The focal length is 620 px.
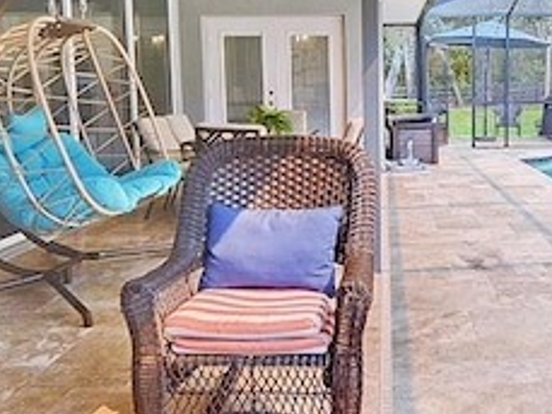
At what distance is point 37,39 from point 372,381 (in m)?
2.67

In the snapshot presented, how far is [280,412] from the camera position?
85.8 inches

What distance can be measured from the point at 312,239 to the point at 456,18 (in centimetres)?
1160

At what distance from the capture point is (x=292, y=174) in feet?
8.39

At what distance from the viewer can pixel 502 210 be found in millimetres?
5620

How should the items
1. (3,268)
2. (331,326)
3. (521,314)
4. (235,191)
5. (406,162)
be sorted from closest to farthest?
(331,326) < (235,191) < (521,314) < (3,268) < (406,162)

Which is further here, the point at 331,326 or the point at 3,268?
the point at 3,268

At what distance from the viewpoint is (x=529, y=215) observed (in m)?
5.34

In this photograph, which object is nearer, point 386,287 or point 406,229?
point 386,287

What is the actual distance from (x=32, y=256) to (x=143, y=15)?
3418 millimetres

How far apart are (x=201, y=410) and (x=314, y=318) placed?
55 centimetres

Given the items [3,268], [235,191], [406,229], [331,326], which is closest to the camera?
[331,326]

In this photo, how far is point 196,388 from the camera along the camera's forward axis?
8.53ft

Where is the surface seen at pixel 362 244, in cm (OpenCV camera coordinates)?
(34, 13, 232)

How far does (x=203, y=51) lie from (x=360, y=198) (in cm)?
633

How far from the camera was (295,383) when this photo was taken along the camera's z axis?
2.52 m

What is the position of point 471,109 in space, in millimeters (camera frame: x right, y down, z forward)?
(3893, -1933, 11669)

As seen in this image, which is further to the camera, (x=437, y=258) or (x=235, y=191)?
(x=437, y=258)

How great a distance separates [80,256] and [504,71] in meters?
9.02

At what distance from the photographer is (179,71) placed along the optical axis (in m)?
8.28

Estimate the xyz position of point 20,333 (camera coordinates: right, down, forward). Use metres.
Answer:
(-1.17, 0.59, 3.44)

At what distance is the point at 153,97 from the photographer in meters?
7.66

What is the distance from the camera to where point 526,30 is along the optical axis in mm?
12270
